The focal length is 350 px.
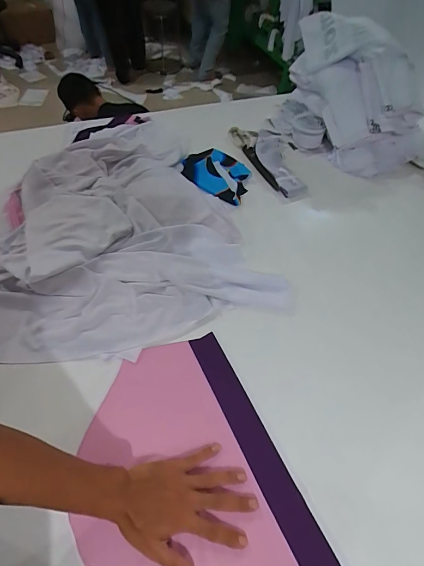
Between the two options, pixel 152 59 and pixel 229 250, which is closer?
pixel 229 250

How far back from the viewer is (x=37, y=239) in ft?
2.282

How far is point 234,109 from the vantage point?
3.618 ft

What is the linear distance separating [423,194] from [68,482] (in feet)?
2.989

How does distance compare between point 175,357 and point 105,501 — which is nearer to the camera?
point 105,501

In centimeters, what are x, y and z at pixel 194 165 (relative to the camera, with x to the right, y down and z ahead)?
(-4.5, -29.7, 87.8)

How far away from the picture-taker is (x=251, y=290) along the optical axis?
0.678 metres

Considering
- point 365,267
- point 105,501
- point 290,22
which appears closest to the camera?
point 105,501

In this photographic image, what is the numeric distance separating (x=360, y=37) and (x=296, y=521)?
109.2cm

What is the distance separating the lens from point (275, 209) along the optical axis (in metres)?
0.839

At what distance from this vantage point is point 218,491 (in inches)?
19.12

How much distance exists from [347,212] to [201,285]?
40.4 centimetres

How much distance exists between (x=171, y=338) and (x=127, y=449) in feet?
0.622

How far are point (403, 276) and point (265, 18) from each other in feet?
7.775

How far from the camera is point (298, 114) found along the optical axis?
1004 millimetres

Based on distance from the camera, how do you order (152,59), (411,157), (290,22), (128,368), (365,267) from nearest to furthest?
(128,368), (365,267), (411,157), (290,22), (152,59)

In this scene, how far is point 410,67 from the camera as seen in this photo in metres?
0.930

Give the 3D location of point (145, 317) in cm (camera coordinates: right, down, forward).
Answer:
(-12.4, 6.3, 64.3)

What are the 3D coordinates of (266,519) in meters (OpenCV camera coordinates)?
(0.075, 0.325, 0.478)

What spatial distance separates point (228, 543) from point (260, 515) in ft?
0.196

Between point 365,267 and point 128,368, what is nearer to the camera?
point 128,368

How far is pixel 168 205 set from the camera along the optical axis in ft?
2.490

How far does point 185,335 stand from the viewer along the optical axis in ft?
2.053
